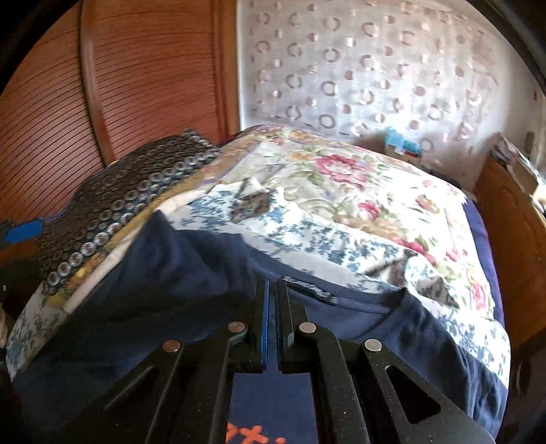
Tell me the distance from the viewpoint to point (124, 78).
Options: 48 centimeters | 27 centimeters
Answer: 48 centimeters
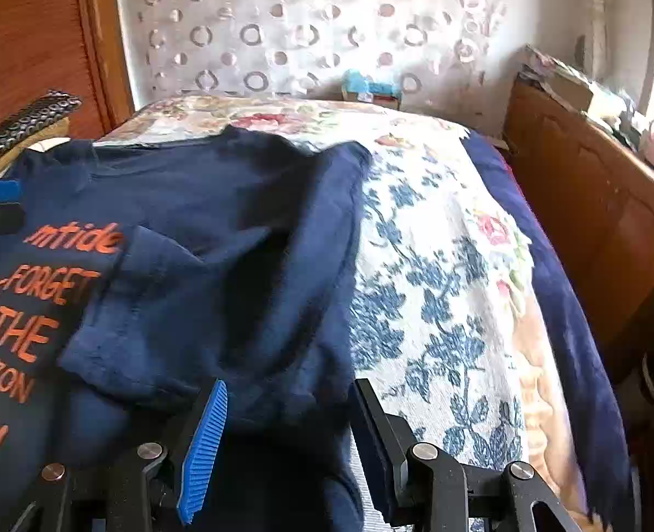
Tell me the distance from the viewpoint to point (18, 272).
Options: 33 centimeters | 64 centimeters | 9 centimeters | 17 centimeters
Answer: 17 centimeters
